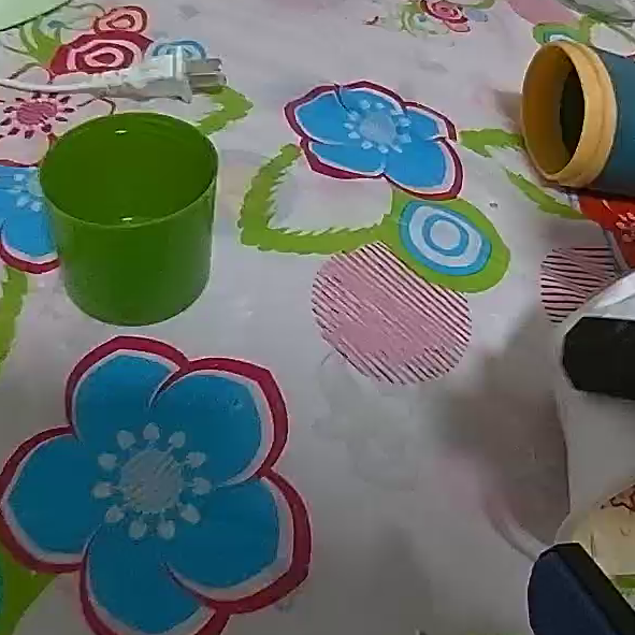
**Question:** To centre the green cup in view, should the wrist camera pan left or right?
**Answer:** Left.

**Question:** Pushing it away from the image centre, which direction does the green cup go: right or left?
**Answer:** Left.

